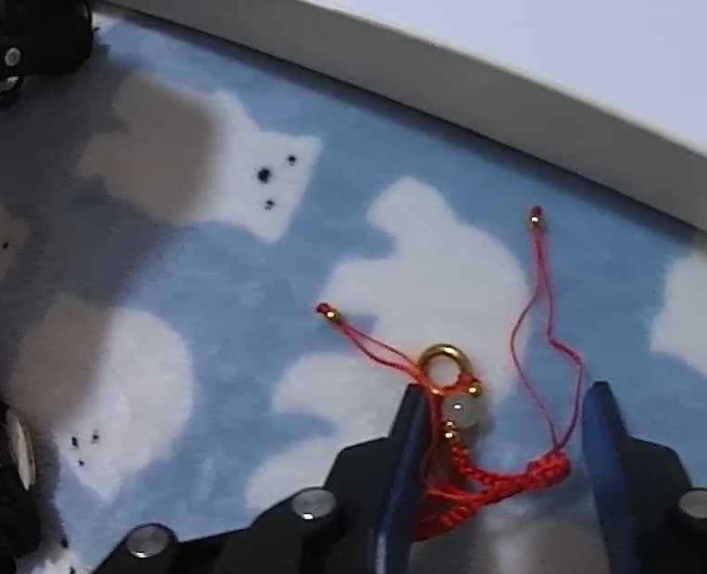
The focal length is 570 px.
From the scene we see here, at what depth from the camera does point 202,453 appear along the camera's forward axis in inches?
5.18

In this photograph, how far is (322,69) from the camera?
0.15 m

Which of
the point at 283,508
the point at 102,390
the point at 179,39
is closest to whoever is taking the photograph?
the point at 283,508

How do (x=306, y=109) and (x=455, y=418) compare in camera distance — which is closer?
(x=455, y=418)

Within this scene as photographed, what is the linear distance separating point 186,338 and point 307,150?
0.06m

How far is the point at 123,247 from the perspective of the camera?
0.15m

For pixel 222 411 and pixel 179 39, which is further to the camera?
pixel 179 39

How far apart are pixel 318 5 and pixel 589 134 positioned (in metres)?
0.07

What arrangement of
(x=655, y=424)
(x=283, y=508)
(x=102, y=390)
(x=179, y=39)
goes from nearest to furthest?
(x=283, y=508) < (x=655, y=424) < (x=102, y=390) < (x=179, y=39)

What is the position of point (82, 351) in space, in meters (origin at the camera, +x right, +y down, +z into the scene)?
(-0.076, 0.018, 0.143)

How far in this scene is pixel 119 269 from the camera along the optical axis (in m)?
0.15

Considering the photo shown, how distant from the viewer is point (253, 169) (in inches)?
5.86

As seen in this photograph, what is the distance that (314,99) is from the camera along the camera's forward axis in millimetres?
152

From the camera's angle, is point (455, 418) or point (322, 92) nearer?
point (455, 418)

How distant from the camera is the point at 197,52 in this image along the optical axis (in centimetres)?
16.2

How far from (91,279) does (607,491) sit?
137 mm

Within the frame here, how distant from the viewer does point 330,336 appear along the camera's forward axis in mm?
134

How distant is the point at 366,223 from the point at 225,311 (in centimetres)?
4.2

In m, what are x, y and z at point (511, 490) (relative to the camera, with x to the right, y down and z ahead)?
(0.033, 0.046, 0.116)

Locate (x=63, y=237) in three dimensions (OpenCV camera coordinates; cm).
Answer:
(-8.7, -1.3, 15.3)

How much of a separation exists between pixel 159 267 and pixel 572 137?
108 millimetres

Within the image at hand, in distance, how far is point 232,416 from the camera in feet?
0.44

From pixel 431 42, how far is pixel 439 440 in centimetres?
8.6
